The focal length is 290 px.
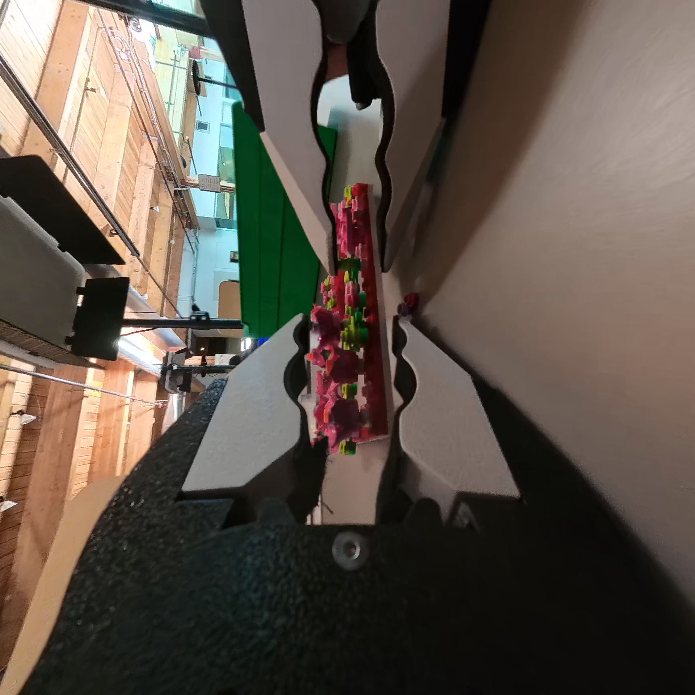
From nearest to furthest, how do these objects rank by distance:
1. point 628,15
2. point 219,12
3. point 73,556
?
point 628,15, point 219,12, point 73,556

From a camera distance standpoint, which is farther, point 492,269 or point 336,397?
point 336,397

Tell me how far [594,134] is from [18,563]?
541.6 centimetres

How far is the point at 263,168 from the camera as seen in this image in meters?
0.303

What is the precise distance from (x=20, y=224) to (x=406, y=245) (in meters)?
0.605

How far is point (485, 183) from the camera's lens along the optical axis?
9.9 centimetres

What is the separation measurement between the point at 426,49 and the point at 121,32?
23.698 ft

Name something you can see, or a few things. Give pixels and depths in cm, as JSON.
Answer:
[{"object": "lego build", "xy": [370, 338], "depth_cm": 13.2}, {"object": "desk", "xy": [564, 263], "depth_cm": 7.3}, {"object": "green board", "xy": [270, 225], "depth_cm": 34.2}]

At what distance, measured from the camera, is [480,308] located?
0.332 ft

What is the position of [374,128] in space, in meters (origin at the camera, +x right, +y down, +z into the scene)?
(0.019, -0.154, 0.205)

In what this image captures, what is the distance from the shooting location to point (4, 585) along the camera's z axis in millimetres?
3104

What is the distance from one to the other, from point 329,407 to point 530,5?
14.3 centimetres

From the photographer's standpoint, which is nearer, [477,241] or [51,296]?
[477,241]

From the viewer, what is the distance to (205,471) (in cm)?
6.6

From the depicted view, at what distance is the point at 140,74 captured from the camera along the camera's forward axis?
15.729 feet

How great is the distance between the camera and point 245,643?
40 millimetres

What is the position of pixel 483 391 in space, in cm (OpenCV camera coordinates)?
(4.1, 1.3, 8.9)

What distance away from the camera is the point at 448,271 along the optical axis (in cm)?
11.9
